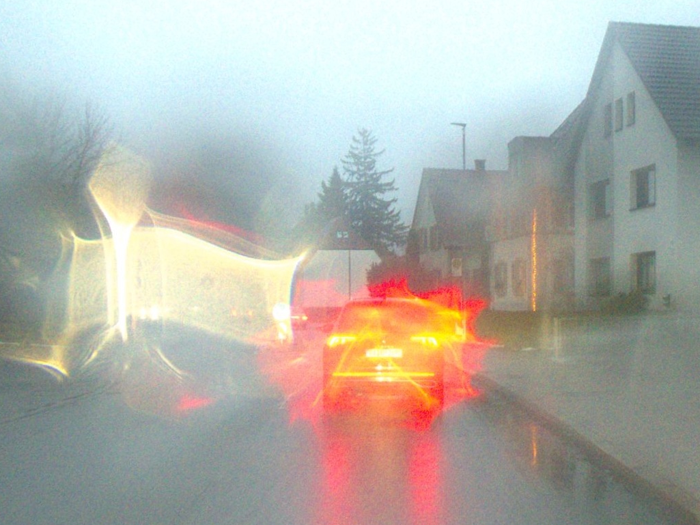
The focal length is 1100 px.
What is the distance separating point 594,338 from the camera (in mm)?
34406

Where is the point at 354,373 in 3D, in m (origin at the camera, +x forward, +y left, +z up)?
(15.39, -0.07, -1.48)

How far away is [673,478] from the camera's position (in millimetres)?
8944

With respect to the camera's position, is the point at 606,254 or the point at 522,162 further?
the point at 522,162

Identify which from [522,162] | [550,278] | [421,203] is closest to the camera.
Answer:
[550,278]

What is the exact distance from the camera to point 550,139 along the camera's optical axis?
5418cm

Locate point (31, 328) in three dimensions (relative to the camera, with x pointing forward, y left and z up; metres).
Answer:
(41.74, 11.63, -2.34)

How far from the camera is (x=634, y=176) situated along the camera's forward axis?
1526 inches

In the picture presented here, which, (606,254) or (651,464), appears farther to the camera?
(606,254)

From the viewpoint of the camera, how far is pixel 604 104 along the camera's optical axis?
137 ft

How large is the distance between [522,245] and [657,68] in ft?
55.6

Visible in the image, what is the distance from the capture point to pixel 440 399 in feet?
50.5

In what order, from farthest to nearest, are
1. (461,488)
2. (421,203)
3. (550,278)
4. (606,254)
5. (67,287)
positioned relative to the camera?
(421,203), (550,278), (67,287), (606,254), (461,488)

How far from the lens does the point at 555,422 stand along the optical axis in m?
14.4

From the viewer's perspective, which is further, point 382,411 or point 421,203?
point 421,203

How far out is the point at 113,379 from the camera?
25.4 meters

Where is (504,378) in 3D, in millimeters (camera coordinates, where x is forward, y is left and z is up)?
(21855, -3084, -2208)

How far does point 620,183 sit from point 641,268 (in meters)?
3.19

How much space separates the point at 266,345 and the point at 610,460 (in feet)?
94.3

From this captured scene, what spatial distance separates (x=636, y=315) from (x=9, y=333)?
22.9 meters

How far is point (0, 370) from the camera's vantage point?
27.9m

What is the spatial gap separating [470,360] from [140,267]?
3515 cm

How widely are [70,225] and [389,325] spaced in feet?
135
